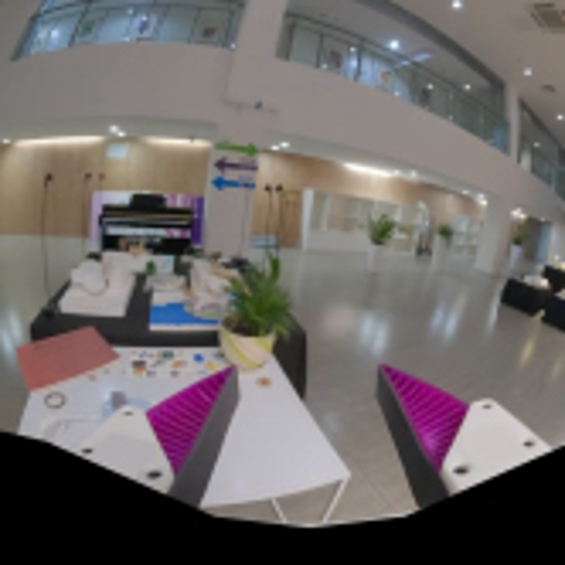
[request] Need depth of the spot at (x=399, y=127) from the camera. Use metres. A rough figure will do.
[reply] Measured from the camera, the spot at (x=399, y=127) is 4.2 m away.
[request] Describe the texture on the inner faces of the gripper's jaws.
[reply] Parallel ridges
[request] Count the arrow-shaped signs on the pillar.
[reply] Three
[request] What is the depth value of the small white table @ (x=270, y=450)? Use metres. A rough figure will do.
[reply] From where the picture was taken, the small white table @ (x=270, y=450) is about 0.6 m away.
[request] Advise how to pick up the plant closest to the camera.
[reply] Hold the pot, not the leaves, and keep it upright
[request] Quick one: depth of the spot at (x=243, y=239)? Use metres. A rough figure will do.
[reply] The range from the camera to the spot at (x=243, y=239) is 4.1 m.
